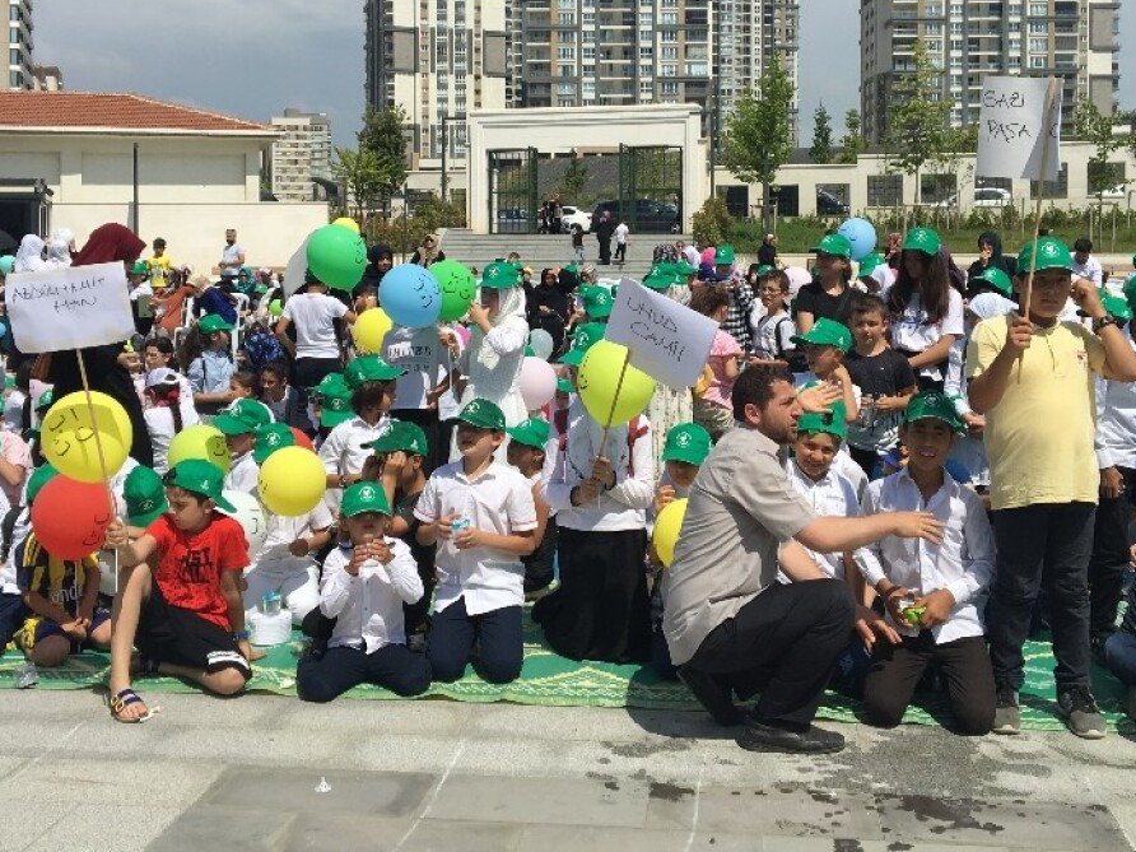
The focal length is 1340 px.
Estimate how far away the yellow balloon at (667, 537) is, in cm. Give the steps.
Edge pixels: (680, 497), (661, 567)
Actual size ≈ 33.8 cm
Size in the image = √((680 - 661)² + (567 - 497)²) = 73 px
Distance = focal length × actual size / size in the image = 1340 × 33.8 / 73 = 620.4 cm
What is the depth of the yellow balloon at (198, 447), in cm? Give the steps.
Edge pixels: (167, 453), (230, 454)
Actual size ≈ 32.5 cm
Size in the image = √((230 - 167)² + (454 - 453)²) = 63 px
Distance = focal length × actual size / size in the image = 1340 × 32.5 / 63 = 691.3 cm
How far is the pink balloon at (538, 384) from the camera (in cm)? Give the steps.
Edge pixels: (535, 356), (535, 411)
Actual size ≈ 33.9 cm
Size in the image = 411 - 356 = 55 px
Distance = focal length × actual size / size in the image = 1340 × 33.9 / 55 = 825.9 cm
